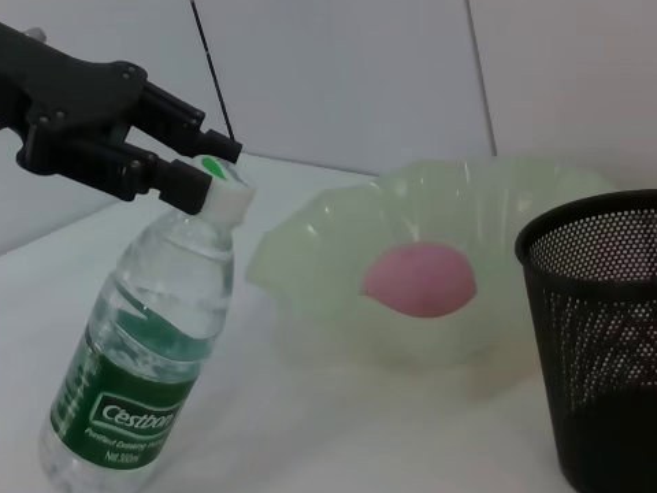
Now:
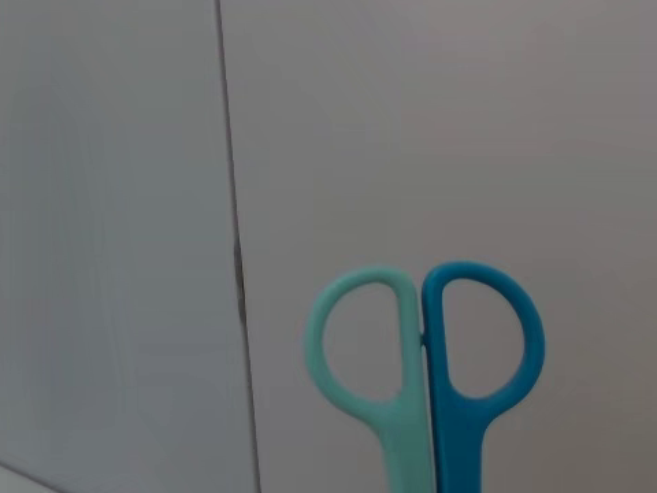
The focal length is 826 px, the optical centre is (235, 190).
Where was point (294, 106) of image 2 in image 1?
out of view
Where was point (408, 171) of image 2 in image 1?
out of view
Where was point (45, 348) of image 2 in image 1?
[296, 55]
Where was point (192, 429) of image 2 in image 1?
[429, 86]
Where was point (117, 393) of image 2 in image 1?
[362, 75]
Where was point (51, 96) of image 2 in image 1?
out of view
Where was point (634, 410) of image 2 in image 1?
out of view
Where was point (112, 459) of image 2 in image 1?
[365, 128]
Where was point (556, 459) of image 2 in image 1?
out of view
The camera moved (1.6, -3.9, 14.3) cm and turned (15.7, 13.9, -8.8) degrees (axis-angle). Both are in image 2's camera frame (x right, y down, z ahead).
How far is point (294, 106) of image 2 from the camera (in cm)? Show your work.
Match in image 1: out of view, so can't triangulate
Estimated depth ≈ 43.6 cm
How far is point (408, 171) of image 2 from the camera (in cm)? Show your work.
Match in image 1: out of view, so can't triangulate
Estimated depth ≈ 38.8 cm
